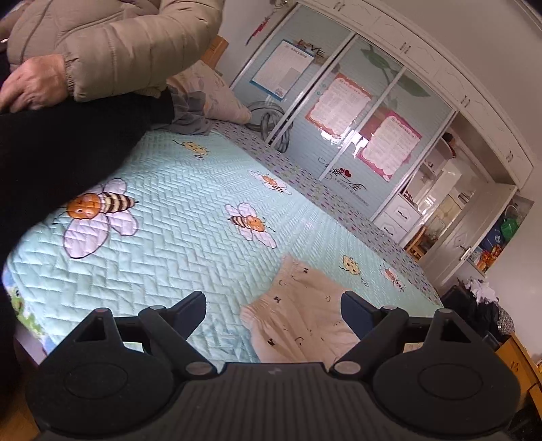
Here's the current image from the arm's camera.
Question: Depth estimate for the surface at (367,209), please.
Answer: It's roughly 256.6 centimeters from the lens.

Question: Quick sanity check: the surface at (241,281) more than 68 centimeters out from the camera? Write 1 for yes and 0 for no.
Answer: 0

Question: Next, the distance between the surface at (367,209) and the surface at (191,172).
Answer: About 232.9 centimeters, straight-line.

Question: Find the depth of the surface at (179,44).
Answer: The surface at (179,44) sits about 29.1 centimeters away.

